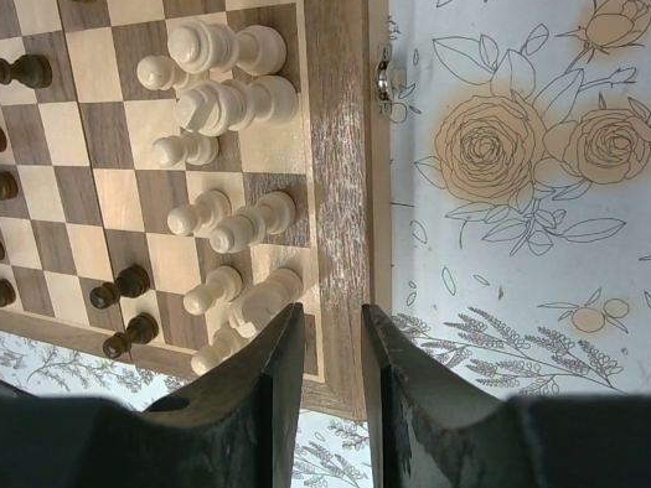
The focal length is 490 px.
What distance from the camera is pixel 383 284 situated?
20.6 centimetres

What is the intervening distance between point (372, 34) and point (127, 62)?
11.0cm

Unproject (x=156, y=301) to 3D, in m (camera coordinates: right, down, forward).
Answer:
(-0.087, 0.030, 0.250)

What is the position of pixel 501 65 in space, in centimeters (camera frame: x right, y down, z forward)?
(6.3, -6.4, 17.4)

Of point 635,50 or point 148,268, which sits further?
point 148,268

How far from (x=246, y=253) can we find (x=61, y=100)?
11.9 cm

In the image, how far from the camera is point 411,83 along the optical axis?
0.189 meters

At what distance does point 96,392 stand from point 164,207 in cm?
19.1

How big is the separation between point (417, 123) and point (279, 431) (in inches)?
5.38

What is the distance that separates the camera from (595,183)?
17.2 cm

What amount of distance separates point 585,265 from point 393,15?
0.394 ft

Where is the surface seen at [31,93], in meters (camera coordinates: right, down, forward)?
(-0.146, -0.075, 0.243)

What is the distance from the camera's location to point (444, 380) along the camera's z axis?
86mm

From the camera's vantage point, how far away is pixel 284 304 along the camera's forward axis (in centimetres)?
19.7

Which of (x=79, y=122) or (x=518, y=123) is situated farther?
(x=79, y=122)

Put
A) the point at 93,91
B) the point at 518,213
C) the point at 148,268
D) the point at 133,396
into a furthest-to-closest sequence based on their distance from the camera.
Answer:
the point at 133,396, the point at 148,268, the point at 93,91, the point at 518,213

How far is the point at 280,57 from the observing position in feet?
0.584

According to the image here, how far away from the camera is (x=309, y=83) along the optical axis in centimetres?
18.1

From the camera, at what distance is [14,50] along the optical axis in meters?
0.239

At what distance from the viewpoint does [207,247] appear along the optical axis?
0.225 meters

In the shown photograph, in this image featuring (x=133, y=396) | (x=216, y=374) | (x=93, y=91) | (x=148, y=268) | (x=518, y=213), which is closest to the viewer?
(x=216, y=374)

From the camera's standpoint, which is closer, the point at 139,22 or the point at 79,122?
the point at 139,22

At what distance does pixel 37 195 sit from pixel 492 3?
0.242 metres
